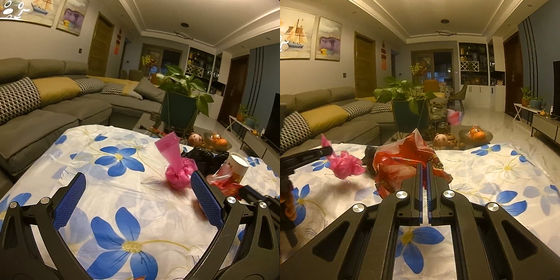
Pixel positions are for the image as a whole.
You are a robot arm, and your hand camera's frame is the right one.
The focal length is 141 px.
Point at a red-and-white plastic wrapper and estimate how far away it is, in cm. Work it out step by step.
Pixel: (402, 161)
Edges: (374, 169), (436, 155)
Span in pixels = √((436 - 374)² + (169 - 155)²) = 64 px
Real span ≈ 6.9 cm
Depth = focal length × real span / span in pixels = 141 × 6.9 / 64 = 15.2 cm
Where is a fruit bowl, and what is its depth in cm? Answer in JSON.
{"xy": [476, 134], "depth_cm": 80.8}
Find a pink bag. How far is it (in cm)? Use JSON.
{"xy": [346, 165], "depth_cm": 23.7}
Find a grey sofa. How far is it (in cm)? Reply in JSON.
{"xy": [352, 129], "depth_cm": 131.2}
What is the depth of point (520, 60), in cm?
260.1
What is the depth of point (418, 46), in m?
4.514
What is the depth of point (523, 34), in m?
2.012
